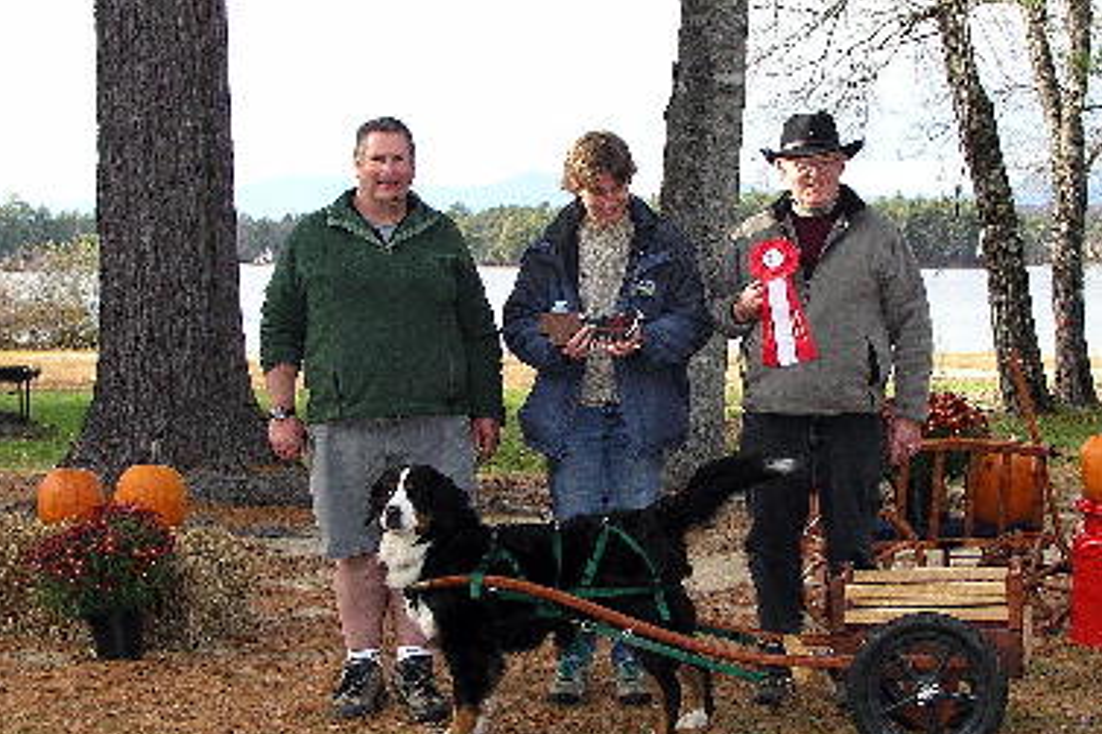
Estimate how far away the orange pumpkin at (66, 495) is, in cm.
1015.6
